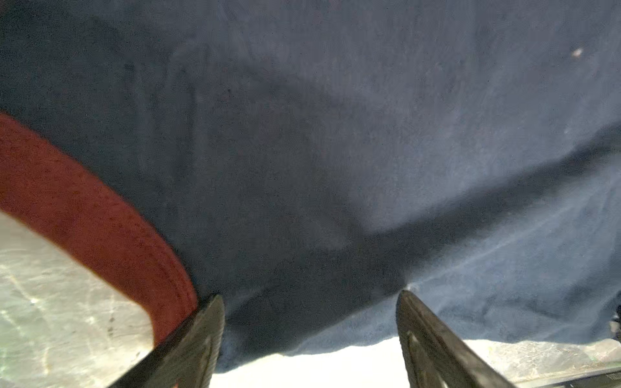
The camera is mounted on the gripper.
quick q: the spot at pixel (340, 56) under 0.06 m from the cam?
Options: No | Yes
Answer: No
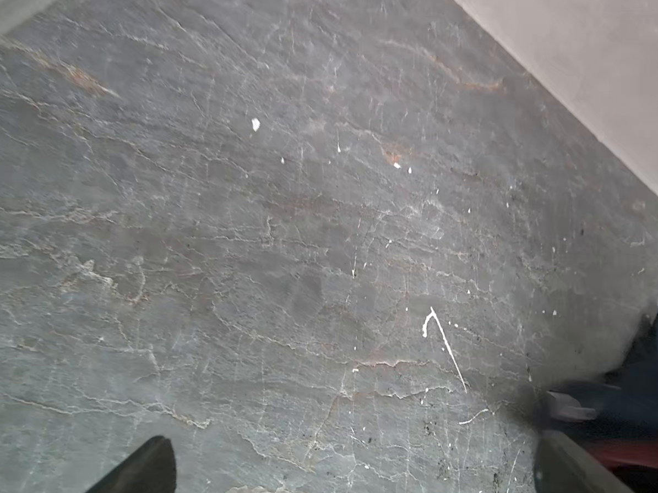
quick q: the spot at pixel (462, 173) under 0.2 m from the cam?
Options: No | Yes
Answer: No
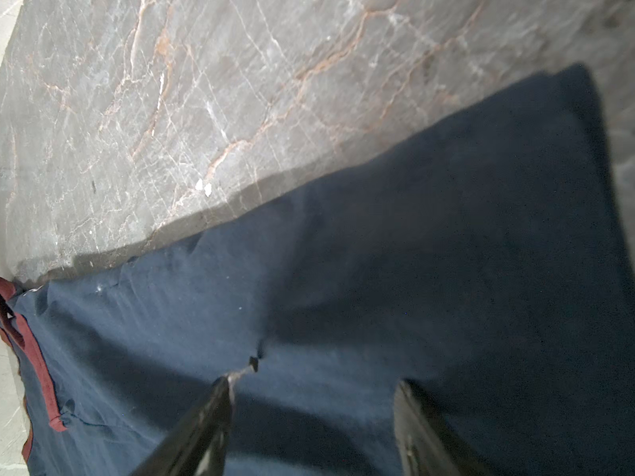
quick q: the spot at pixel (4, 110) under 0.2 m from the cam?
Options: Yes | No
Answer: No
